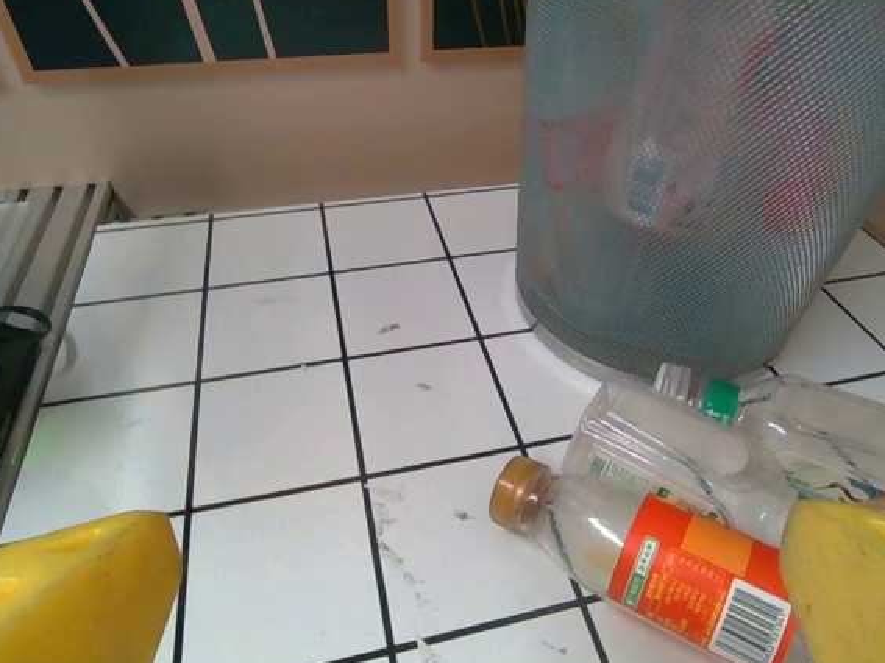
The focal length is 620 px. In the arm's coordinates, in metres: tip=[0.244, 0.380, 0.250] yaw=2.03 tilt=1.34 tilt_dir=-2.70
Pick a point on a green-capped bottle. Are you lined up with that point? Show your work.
Green-capped bottle: at (776, 439)
Spot straight below the gripper: below the image
Gap right in the image ≈ 0.188 m
Gap up in the image ≈ 0.172 m
Image right, in the arm's axes = (cos(yaw), sin(yaw)) = (cos(2.03), sin(2.03)) = (-0.443, 0.896)
Image up, in the arm's axes = (-sin(yaw), cos(yaw)) = (-0.896, -0.443)
Move = gap right · image right + gap up · image up = 0.188 · (-0.443, 0.896) + 0.172 · (-0.896, -0.443) = (-0.237, 0.092) m
Target = tip + move = (0.244, 0.380) + (-0.237, 0.092) = (0.007, 0.472) m
Distance to move = √((-0.237)² + 0.092²) = 0.254 m
Lined up (within 0.02 m)? 0.254 ≥ 0.02, so no
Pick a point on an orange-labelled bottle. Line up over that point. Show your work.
Orange-labelled bottle: at (675, 556)
Spot straight below the gripper: below the image
Gap right in the image ≈ 0.104 m
Gap up in the image ≈ 0.093 m
Image right, in the arm's axes = (cos(yaw), sin(yaw)) = (cos(2.03), sin(2.03)) = (-0.443, 0.896)
Image up, in the arm's axes = (-sin(yaw), cos(yaw)) = (-0.896, -0.443)
Move = gap right · image right + gap up · image up = 0.104 · (-0.443, 0.896) + 0.093 · (-0.896, -0.443) = (-0.129, 0.052) m
Target = tip + move = (0.244, 0.380) + (-0.129, 0.052) = (0.115, 0.432) m
Distance to move = √((-0.129)² + 0.052²) = 0.139 m
Lined up already (within 0.02 m)? 0.139 ≥ 0.02, so no
